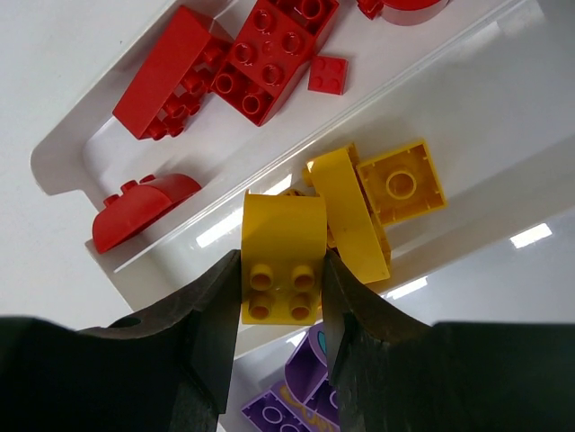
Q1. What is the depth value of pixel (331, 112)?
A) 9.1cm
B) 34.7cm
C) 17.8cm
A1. C

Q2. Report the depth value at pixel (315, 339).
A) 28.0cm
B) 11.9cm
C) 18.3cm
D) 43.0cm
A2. C

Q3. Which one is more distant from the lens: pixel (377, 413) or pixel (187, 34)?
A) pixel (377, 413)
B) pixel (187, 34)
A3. B

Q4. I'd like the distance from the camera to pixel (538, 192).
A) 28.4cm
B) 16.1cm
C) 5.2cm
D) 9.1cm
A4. B

